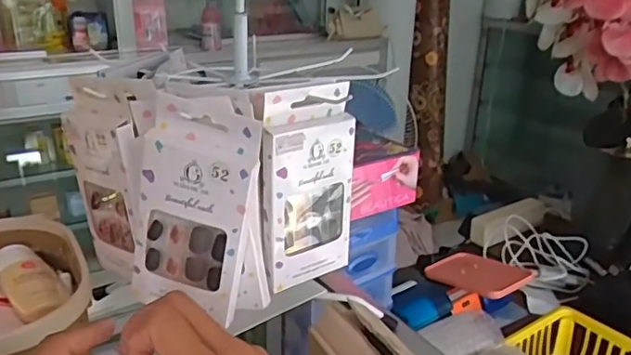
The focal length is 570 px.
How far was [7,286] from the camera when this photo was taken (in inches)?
16.14

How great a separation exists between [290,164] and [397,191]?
0.320 m

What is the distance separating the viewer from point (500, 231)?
1067mm

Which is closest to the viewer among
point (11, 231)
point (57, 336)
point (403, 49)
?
point (57, 336)

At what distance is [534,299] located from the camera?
38.08 inches

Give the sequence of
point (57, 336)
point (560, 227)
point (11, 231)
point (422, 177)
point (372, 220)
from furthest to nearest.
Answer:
point (422, 177)
point (560, 227)
point (372, 220)
point (11, 231)
point (57, 336)

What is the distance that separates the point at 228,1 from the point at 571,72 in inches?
57.44

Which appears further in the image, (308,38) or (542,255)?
(308,38)

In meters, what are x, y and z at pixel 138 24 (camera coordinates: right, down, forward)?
(-0.564, -0.487, 1.804)

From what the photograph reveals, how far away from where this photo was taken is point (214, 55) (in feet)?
5.910

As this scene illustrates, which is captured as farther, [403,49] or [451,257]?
[403,49]

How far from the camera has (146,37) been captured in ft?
6.043

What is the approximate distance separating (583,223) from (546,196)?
5.223ft

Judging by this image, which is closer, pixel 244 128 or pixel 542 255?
pixel 244 128

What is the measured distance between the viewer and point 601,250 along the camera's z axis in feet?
3.667

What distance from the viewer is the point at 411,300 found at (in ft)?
2.687

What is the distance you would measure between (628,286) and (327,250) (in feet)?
2.340

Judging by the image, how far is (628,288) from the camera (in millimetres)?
919

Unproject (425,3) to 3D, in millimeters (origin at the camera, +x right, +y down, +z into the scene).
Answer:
(472, -747, 2428)

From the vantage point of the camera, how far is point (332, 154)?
1.274 feet

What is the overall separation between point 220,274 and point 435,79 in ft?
7.561

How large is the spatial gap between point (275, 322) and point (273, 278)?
0.330 meters

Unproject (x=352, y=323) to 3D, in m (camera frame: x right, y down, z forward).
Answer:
(0.026, 0.104, 0.401)
